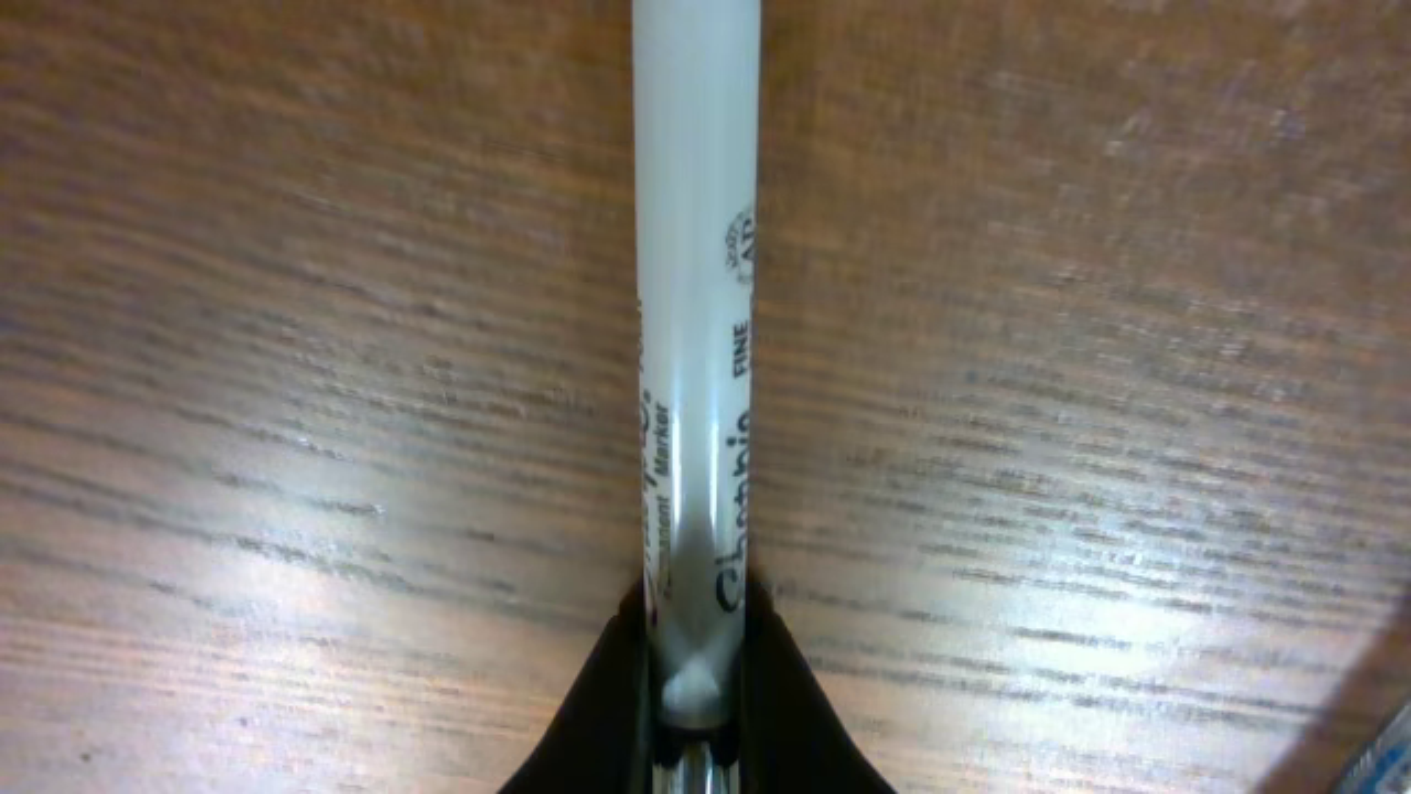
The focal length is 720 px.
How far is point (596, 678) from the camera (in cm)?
7.4
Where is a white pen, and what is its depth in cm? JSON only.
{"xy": [693, 34], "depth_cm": 6.1}
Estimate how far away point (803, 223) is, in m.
0.07
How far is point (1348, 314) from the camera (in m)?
0.08
